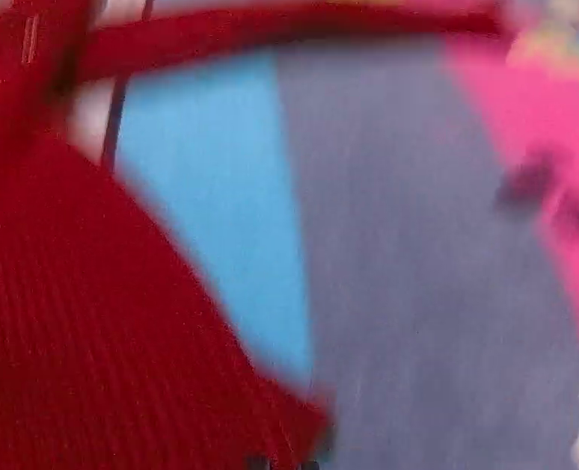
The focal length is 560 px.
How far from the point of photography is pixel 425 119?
1.115ft

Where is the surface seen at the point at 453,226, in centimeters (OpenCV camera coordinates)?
(8.2, -0.6, 27.4)

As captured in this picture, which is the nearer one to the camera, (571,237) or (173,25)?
(571,237)

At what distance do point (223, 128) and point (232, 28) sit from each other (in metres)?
0.124

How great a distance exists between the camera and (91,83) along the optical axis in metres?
0.391

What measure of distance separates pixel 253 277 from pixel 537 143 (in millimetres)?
199

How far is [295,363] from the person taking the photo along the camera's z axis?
226 millimetres

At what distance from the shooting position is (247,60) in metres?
0.402

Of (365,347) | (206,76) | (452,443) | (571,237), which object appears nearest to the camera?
(452,443)

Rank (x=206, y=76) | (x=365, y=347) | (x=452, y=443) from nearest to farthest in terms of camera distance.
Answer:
(x=452, y=443)
(x=365, y=347)
(x=206, y=76)

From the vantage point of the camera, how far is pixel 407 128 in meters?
0.333

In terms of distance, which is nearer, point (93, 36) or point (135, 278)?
point (135, 278)

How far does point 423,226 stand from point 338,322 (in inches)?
2.81

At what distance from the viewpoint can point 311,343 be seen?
0.233m

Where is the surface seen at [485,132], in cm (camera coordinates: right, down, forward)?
(11.9, -6.7, 33.0)

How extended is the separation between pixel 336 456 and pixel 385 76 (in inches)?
10.64

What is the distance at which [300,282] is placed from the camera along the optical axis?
0.837ft

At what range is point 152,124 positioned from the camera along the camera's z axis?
0.351m

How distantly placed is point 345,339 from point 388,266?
0.045 m

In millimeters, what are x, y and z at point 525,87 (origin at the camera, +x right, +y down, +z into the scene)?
(167, -112, 371)

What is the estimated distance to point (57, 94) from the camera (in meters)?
0.376

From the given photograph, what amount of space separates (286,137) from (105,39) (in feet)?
0.644

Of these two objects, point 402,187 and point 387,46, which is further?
point 387,46
